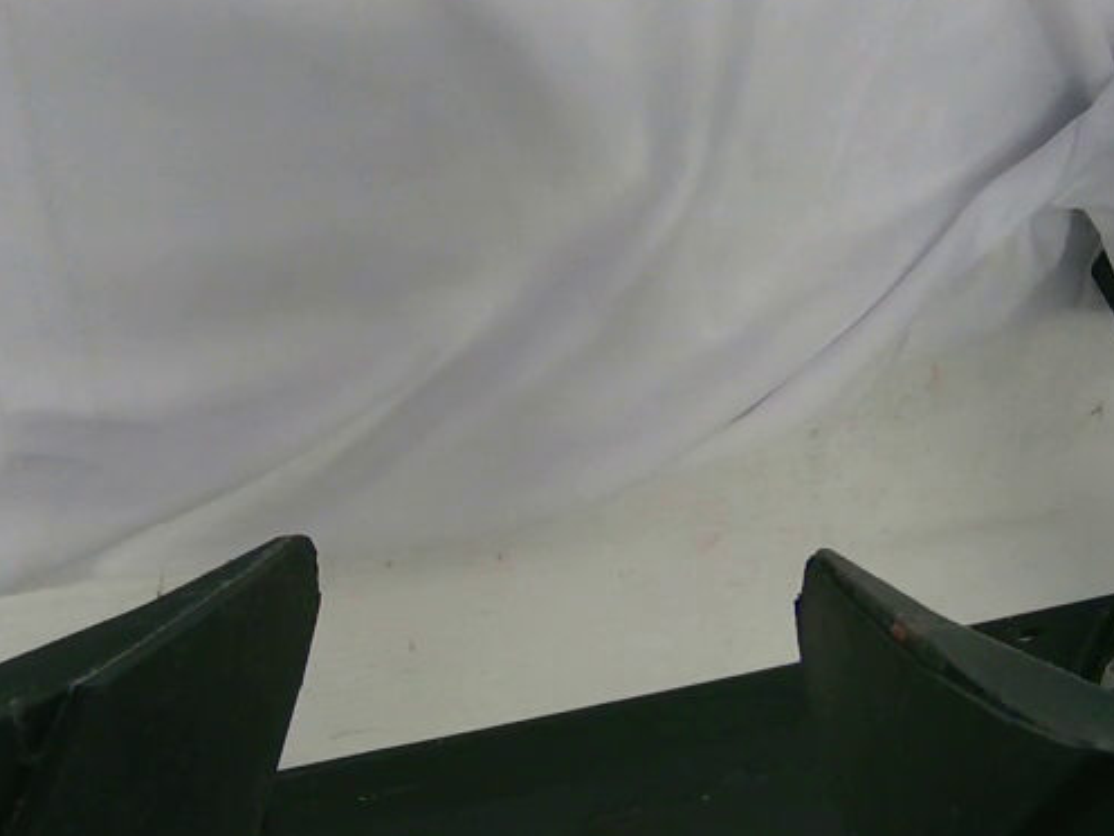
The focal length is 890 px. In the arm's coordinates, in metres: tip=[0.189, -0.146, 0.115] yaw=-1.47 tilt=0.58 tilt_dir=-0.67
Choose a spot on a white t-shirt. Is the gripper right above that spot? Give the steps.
White t-shirt: pixel (396, 228)
Where the gripper would land: (406, 361)
Offset right in the picture ~ 0.001 m
Offset up in the picture ~ 0.035 m
Picture right, in the arm's axes = (cos(yaw), sin(yaw)) = (cos(-1.47), sin(-1.47)) = (0.101, -0.995)
Picture up, in the arm's axes = (-sin(yaw), cos(yaw)) = (0.995, 0.101)
Move = offset right * picture right + offset up * picture up = 0.001 * (0.101, -0.995) + 0.035 * (0.995, 0.101) = (0.035, 0.003) m
Target = tip + move = (0.189, -0.146) + (0.035, 0.003) = (0.224, -0.143) m
Length of the move = sqrt(0.035**2 + 0.003**2) = 0.035 m
Lined up (within 0.02 m)? 0.035 >= 0.02, so no
